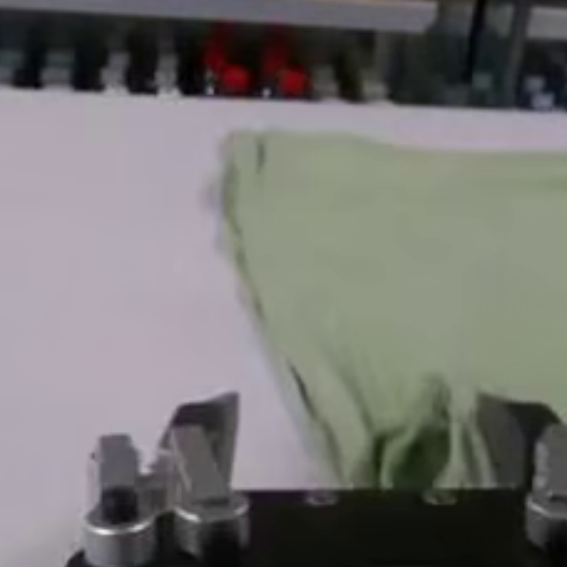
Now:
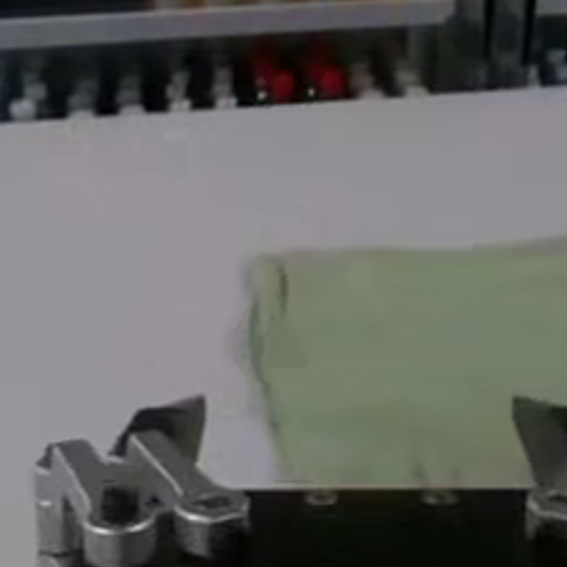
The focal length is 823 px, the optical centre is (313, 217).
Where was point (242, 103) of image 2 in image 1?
[187, 93]
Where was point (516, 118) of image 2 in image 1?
[540, 148]
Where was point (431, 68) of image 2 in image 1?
[397, 81]
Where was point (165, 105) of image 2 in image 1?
[98, 88]
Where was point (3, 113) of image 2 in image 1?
out of view
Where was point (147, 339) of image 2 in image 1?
[33, 435]
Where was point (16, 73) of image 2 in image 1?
out of view
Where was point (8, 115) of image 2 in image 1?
out of view
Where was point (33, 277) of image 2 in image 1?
out of view
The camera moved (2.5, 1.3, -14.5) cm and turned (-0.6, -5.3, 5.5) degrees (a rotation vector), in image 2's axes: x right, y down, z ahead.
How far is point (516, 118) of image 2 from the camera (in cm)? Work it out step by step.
Match in image 1: (540, 148)
Lens distortion: small
Without the rotation = (540, 148) rotated by (0.6, 5.3, -5.5) degrees = (616, 111)
Shift in x = 616 − 516 = 100 px
Pixels from centre = 616 − 313 = 303 px
Depth = (focal length × move right − pixels from centre × move ahead) ÷ shift = (823 × 2.5 − 303 × (-14.5)) ÷ 100 = (2057.5 − (-4393.5)) ÷ 100 = 6451 ÷ 100 = 64.5 cm
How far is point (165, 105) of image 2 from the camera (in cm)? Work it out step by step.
Match in image 1: (98, 88)
Lens distortion: small
Without the rotation = (98, 88) rotated by (0.6, 5.3, -5.5) degrees = (166, 99)
Shift in y = 99 − 105 = -6 px, too small to triangulate
Depth ≈ 125.4 cm
